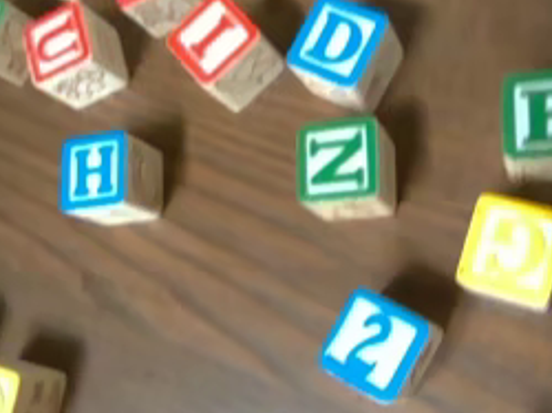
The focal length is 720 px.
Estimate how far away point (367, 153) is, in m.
0.250
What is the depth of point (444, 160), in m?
0.272
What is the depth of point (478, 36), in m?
0.276
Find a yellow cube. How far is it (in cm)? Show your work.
Location: (515, 241)
Edge pixels: (499, 300), (527, 204)
Span in pixels = √((527 − 499)² + (300 − 204)²) = 100 px
Actual span ≈ 3.2 cm
Distance = focal length × actual span / span in pixels = 720 × 3.2 / 100 = 23.0 cm
